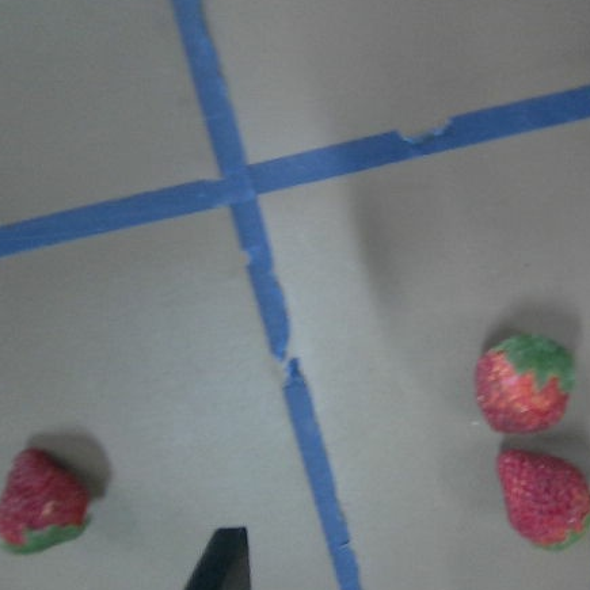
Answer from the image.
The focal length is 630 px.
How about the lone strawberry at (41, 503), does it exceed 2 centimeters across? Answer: yes
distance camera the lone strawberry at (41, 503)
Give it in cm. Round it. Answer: 22
